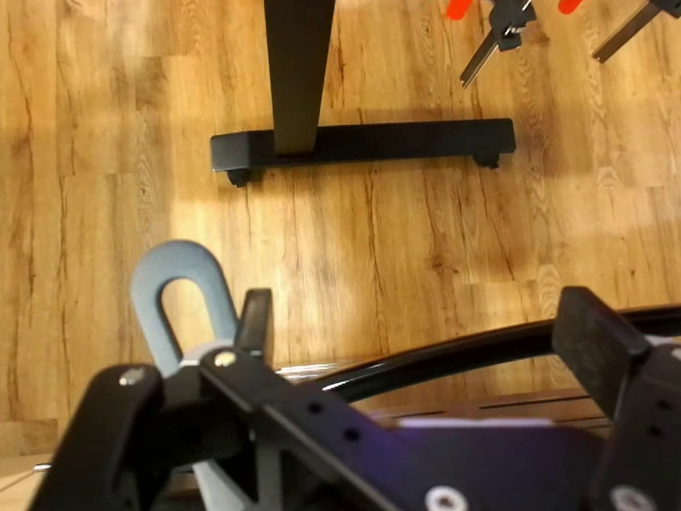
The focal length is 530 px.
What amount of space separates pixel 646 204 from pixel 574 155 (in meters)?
0.204

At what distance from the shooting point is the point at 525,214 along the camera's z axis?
1238 mm

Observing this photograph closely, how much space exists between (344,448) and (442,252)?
1.146 m

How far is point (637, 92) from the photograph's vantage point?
1.313 meters

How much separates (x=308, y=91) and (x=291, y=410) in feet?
2.496

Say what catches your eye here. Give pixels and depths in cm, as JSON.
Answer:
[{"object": "oven door bar", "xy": [446, 354], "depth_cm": 33.8}]

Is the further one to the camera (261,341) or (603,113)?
(603,113)

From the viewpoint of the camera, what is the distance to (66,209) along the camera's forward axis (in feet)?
3.712

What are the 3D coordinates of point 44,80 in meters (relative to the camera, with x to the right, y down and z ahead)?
(-0.670, -0.396, 1.168)

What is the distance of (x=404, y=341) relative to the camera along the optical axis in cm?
116.6

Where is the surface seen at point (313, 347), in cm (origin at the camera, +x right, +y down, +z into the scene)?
(-5.9, 20.1, 114.4)

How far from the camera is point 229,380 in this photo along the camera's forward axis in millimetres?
106

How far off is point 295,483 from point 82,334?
113.9 centimetres

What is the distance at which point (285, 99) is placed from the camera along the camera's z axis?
82.1 centimetres

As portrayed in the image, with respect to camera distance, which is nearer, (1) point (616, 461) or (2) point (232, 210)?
(1) point (616, 461)

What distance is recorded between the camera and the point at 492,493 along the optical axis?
0.081 metres

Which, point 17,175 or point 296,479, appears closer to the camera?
point 296,479

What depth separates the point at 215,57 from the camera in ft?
3.996
